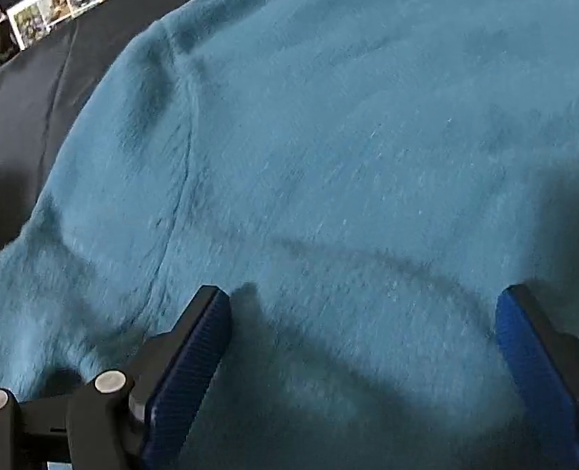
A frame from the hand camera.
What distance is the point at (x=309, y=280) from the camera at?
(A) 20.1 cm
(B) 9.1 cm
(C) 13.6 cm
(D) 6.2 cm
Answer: C
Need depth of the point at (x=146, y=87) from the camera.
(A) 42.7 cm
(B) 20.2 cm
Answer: B
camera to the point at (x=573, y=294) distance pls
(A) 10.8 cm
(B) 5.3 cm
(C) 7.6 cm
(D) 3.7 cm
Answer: A
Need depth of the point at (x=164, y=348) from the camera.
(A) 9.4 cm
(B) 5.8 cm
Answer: A
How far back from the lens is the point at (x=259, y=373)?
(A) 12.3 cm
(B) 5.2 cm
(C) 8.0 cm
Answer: A
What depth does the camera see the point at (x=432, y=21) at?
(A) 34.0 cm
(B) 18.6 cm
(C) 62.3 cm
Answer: B
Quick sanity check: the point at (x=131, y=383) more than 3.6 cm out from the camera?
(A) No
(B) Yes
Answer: B
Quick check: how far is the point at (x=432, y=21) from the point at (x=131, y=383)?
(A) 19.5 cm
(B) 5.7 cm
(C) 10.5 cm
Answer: A
